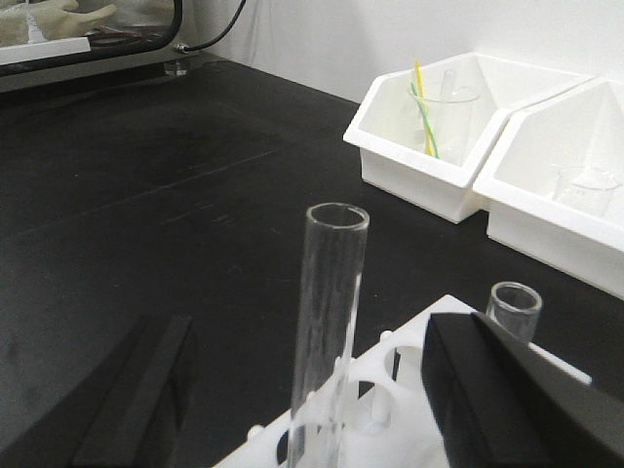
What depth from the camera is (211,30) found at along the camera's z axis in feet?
3.320

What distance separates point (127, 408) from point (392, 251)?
0.405 metres

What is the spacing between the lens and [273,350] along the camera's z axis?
1.159ft

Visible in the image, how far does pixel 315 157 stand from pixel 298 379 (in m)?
0.528

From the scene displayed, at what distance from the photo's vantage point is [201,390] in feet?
1.051

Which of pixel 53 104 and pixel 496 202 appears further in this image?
pixel 53 104

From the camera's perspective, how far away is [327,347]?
137mm

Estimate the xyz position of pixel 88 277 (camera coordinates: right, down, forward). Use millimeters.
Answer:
(-193, 50, 419)

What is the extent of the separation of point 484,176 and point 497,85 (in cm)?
26.3

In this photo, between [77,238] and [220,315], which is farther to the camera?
[77,238]

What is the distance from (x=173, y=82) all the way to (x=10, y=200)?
0.488 m

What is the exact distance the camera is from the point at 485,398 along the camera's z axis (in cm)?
8.4

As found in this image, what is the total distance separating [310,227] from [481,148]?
13.45 inches

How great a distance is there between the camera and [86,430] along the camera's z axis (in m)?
0.073

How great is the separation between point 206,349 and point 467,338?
0.283 m

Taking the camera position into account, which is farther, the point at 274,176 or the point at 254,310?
the point at 274,176

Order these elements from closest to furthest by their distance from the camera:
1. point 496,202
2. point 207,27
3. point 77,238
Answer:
1. point 496,202
2. point 77,238
3. point 207,27

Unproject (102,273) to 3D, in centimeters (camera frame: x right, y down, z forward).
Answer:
(-18.3, 4.7, 42.4)

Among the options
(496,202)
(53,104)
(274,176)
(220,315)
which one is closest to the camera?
(220,315)

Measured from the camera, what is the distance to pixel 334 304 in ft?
0.428

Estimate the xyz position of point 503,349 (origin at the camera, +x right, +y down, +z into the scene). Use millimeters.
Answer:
(36, 24, 91)

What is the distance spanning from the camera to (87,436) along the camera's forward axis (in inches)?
2.83

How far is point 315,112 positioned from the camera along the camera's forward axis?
0.802m
